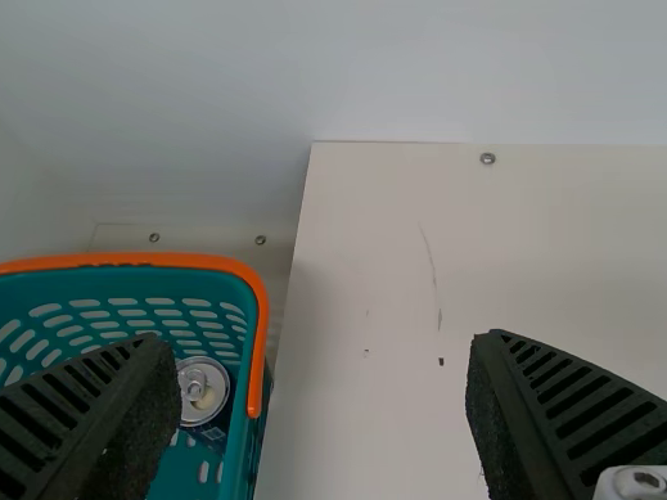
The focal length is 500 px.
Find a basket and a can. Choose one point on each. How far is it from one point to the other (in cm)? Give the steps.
Basket: pixel (256, 348), depth ~ 32.3 cm
Can: pixel (203, 390), depth ~ 36.8 cm
Gap across the image ~ 5.9 cm
Depth gap = 36.8 - 32.3 = 4.5 cm
Straight-line distance = sqrt(gap across the image**2 + depth gap**2) = sqrt(5.9**2 + 4.5**2) = 7.4 cm
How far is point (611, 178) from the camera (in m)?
0.45
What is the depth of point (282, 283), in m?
0.57
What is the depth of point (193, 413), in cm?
36.1
